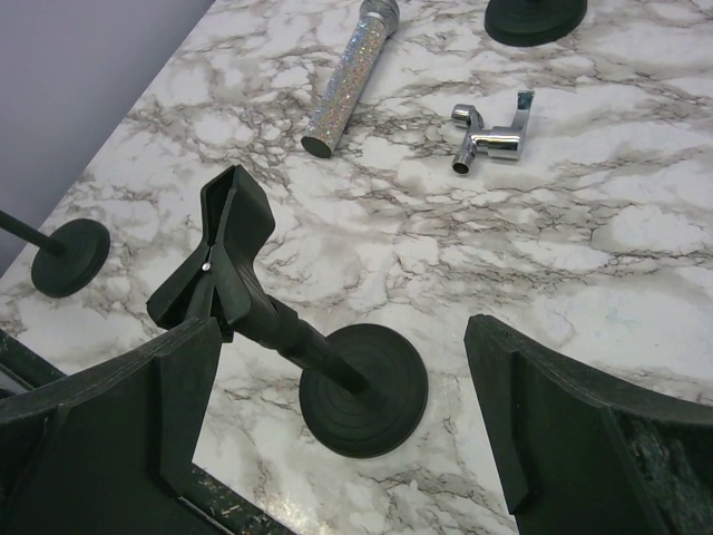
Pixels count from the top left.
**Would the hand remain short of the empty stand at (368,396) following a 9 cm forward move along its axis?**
No.

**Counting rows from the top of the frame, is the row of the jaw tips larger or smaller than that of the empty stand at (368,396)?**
Smaller.

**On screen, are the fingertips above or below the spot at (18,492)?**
Above.

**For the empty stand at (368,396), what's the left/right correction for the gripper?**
Right: 1.4 cm.

